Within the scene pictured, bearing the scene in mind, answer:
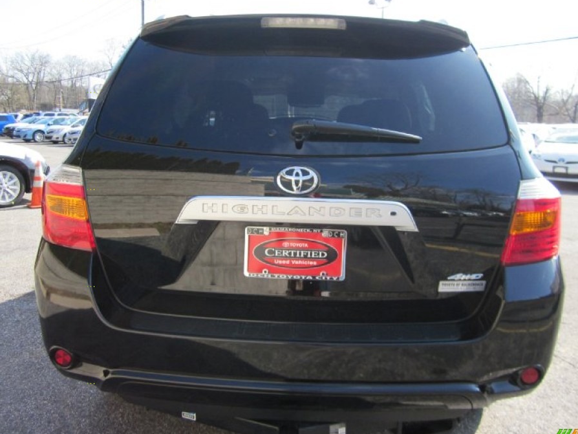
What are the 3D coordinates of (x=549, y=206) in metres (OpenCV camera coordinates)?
(0.97, -0.04, 1.82)

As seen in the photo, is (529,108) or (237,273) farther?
(529,108)

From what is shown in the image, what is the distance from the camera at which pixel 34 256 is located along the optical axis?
5455 millimetres

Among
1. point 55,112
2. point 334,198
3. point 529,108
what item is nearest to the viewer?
point 334,198

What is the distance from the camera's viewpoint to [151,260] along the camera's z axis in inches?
71.6

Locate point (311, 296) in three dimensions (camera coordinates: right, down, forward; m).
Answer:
(0.08, 0.29, 1.79)

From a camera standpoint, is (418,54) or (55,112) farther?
(55,112)

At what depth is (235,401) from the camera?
173cm

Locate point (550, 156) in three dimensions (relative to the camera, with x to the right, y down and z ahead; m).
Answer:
(6.76, -1.57, 12.58)

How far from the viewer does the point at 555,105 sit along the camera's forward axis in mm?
63039

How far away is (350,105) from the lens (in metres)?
1.91

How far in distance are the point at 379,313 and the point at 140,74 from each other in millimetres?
1331

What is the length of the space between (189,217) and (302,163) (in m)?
0.45

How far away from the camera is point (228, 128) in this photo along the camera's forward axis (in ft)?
6.06

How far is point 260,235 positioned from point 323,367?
51 centimetres

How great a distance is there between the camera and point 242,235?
1751mm

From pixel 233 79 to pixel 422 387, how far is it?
1358mm

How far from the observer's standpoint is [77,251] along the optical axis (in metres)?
1.86

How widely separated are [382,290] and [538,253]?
0.60 m

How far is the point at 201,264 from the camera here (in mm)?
1786

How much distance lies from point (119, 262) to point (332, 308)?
82 centimetres

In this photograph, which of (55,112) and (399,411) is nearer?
(399,411)

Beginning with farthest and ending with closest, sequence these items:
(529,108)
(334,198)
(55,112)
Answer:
1. (529,108)
2. (55,112)
3. (334,198)
